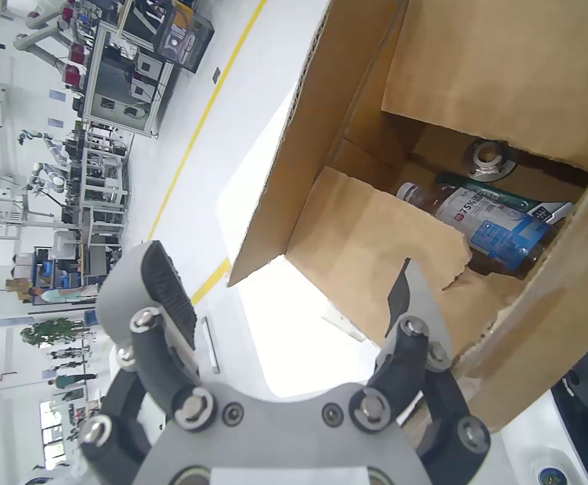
[request] What's the 3D distance the brown corrugated cardboard box at (469, 62) to the point at (69, 478) (m)? No need to be exact.
[reply] 2.24
[request] What's the distance to the point at (168, 114) from the camera position (m)? No need to be exact.
[reply] 2.95
[request] Between the round metal flanged fitting at (487, 159) and the point at (396, 384), what's the distance (m)? No need to be exact.
[reply] 0.32
[request] camera to the round metal flanged fitting at (487, 159) distance pls
Answer in m. No need to be exact.
[reply] 0.28
[request] the depth at the brown corrugated cardboard box at (469, 62) (m)? No need to be exact.
[reply] 0.19
[request] I'd like the distance from the camera to the point at (143, 6). Answer in m. No need to be exact.
[reply] 2.13
[request] What's the z-distance of the point at (396, 384) from the camera (m)? No need to be exact.
[reply] 0.07
[request] i need the depth for the point at (204, 258)
Answer in m. No need to be exact.
[reply] 2.12
